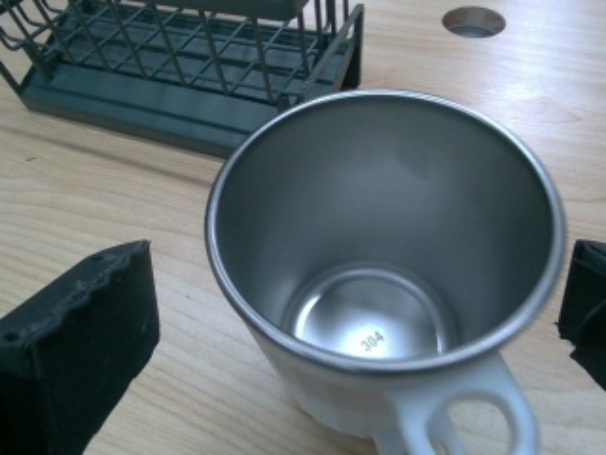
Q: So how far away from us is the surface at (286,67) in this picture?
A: About 246 mm
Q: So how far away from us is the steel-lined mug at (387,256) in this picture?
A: About 143 mm
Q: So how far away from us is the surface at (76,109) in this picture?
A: About 282 mm
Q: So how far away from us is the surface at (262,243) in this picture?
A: About 117 mm
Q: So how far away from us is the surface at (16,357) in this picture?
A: About 56 mm
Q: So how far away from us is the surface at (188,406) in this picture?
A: About 174 mm
